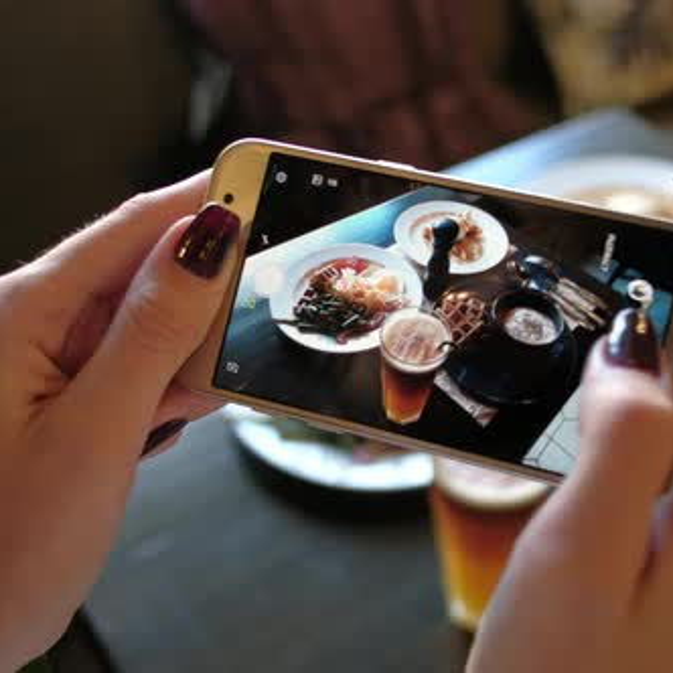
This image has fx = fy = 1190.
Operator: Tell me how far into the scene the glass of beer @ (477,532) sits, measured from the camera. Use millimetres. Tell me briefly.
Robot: 801 mm or so.
